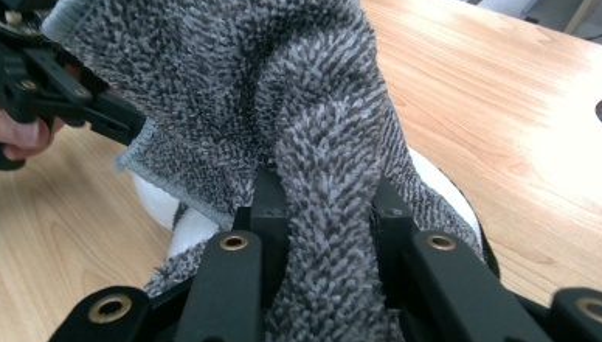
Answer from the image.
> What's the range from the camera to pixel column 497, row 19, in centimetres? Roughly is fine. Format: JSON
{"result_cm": 38}
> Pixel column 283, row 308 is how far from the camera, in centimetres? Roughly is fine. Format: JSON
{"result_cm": 7}
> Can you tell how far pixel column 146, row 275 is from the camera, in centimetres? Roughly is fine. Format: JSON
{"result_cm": 23}
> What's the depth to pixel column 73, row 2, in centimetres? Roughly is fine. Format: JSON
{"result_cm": 8}
